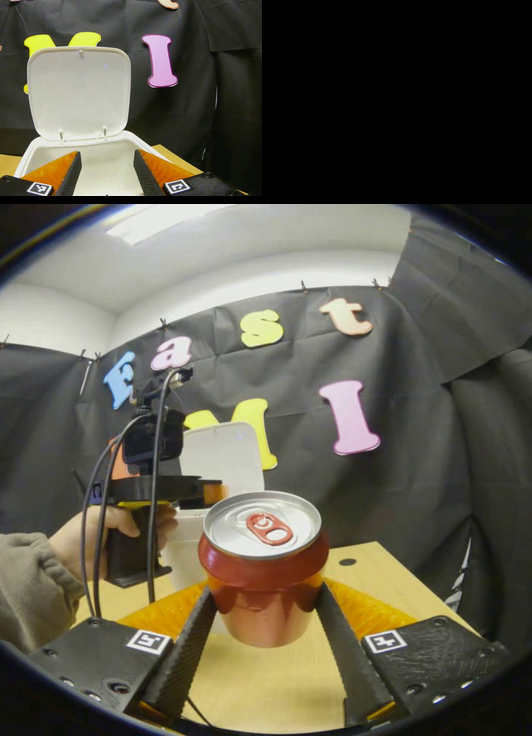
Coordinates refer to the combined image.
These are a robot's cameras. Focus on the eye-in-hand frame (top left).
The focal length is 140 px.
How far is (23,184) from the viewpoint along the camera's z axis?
0.047 m

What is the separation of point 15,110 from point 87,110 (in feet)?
1.338

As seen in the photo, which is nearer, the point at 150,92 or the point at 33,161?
the point at 33,161

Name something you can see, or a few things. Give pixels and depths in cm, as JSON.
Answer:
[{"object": "white desktop bin", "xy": [135, 143], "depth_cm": 23.8}]

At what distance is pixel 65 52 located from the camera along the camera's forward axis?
19.0 centimetres

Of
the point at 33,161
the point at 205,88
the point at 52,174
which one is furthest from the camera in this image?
the point at 205,88

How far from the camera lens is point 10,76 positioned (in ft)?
1.268

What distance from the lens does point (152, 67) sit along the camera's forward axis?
2.021 ft

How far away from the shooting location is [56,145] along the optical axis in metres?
0.205

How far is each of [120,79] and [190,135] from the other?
2.196 feet

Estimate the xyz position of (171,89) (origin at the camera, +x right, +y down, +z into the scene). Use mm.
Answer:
(203, -47, 657)

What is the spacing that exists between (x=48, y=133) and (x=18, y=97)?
0.358 meters

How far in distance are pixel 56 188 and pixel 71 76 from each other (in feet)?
0.622

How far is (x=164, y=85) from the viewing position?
2.079 feet

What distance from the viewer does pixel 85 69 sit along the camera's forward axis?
8.40 inches

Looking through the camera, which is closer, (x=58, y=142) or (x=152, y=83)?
(x=58, y=142)

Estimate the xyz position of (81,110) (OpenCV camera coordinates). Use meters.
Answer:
(-0.088, 0.026, 0.228)

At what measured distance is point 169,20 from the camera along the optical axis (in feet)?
2.033
